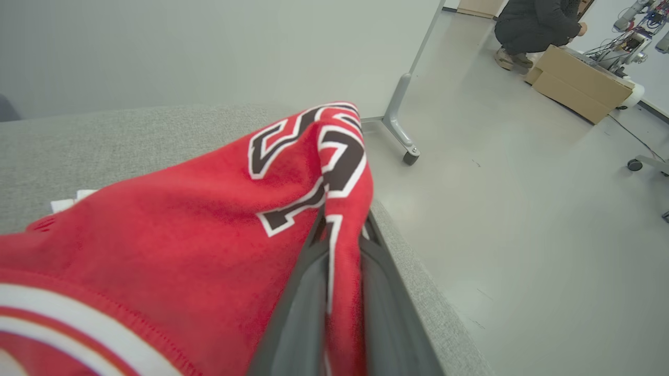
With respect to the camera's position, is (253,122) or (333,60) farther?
(333,60)

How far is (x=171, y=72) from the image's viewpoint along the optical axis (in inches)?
20.05

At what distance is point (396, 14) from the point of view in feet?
2.20

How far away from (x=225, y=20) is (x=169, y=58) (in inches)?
5.22

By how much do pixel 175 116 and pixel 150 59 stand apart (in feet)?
1.00

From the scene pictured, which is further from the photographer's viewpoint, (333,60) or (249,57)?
(333,60)

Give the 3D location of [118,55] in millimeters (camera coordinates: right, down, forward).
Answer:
(-391, -240, 448)

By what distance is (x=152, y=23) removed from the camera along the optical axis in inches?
17.25

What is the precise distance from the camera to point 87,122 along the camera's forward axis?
9.74 inches

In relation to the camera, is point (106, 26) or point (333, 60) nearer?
point (106, 26)

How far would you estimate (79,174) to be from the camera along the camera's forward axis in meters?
0.20

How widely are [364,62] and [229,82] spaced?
37.1cm

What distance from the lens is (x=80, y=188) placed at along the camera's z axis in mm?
190

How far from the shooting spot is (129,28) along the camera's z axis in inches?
16.86

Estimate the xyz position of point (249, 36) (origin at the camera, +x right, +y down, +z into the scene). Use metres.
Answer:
(-0.177, -0.317, 0.531)

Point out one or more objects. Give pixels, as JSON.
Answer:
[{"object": "floor", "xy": [522, 235]}]

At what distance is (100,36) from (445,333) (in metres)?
0.65

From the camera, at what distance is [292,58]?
0.61 meters
